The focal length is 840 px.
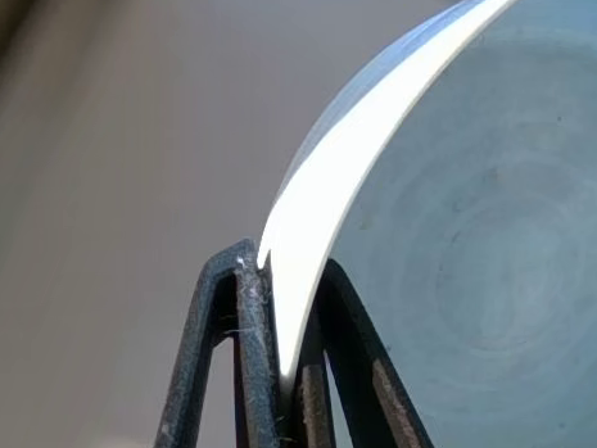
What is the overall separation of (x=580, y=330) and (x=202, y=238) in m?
0.132

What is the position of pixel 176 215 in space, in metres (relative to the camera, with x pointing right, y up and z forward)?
(-0.041, 0.003, 0.274)

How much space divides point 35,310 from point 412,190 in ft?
0.417

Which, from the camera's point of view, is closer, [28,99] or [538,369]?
[538,369]

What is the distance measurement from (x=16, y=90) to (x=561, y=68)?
0.625ft

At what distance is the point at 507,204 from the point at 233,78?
0.174m

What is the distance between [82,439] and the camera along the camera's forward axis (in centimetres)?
22.1

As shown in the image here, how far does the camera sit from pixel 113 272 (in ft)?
0.829

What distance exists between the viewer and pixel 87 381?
231mm

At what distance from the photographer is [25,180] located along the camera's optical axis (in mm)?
260

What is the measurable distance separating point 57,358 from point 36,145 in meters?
0.077

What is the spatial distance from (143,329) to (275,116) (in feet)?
0.347

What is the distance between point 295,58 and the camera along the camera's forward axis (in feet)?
1.110

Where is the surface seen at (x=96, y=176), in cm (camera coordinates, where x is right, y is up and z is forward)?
(-6.7, 1.6, 27.1)

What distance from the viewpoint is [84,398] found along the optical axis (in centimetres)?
22.7

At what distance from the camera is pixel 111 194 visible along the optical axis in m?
0.269

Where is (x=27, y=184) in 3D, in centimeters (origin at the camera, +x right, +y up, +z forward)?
(-8.7, 1.3, 26.0)

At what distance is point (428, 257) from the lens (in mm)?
165

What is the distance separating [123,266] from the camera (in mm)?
255
